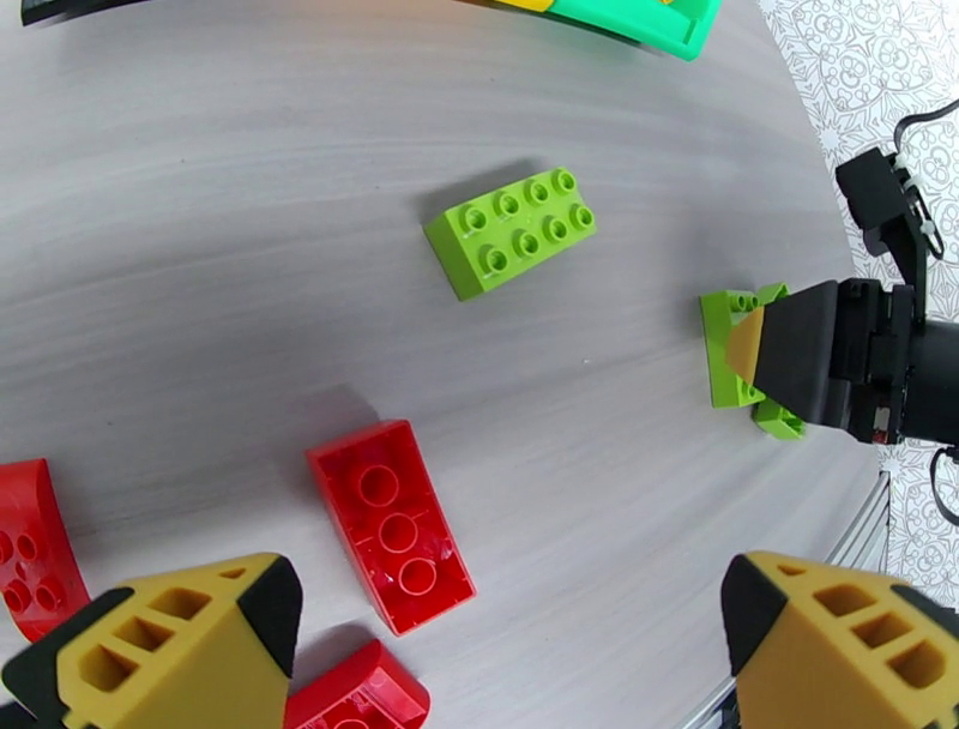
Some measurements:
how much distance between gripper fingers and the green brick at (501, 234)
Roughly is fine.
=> About 5 inches
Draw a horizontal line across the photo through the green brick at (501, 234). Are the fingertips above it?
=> No
